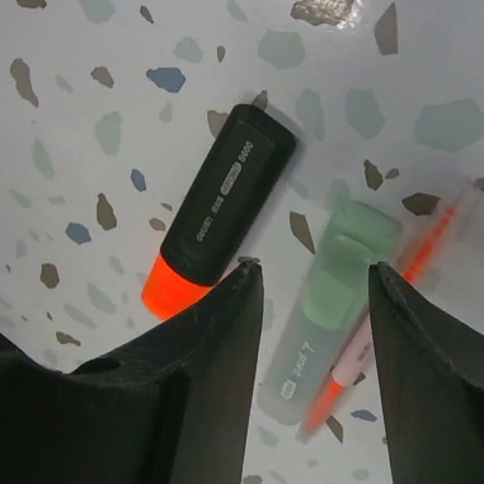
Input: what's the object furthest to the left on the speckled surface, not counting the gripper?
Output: it's a highlighter with a black body and an orange end.
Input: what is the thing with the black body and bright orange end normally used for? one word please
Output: highlighting
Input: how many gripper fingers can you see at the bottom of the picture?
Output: two dark fingers
